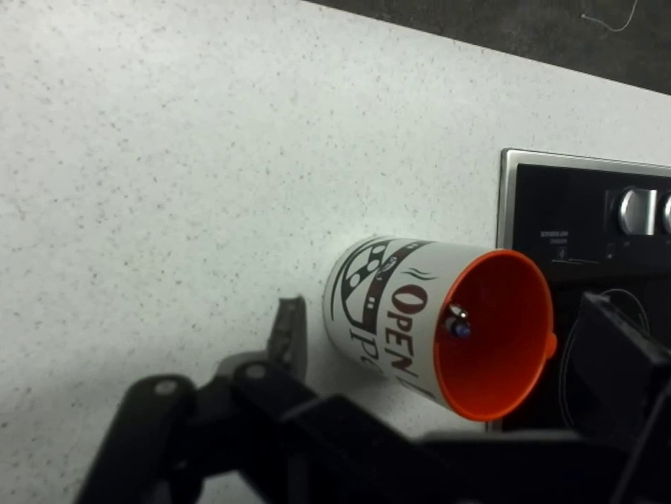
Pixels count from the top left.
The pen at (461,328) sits 20.5 centimeters from the camera.
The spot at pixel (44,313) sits 22.5 centimeters from the camera.
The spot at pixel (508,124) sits 37.0 centimeters from the camera.
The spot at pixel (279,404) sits 10.3 centimeters from the camera.
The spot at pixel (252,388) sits 11.0 centimeters from the camera.
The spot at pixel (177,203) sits 25.1 centimeters from the camera.
